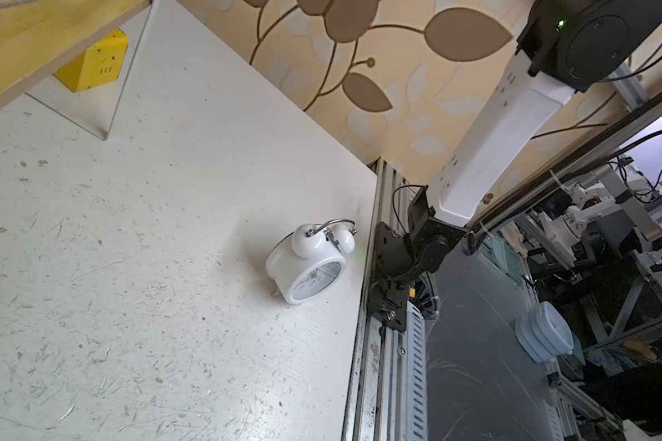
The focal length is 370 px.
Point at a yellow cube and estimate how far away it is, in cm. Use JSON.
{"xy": [93, 69], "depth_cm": 39.7}
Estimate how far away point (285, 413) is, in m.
0.369
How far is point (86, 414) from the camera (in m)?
0.269
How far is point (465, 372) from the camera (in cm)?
60.1
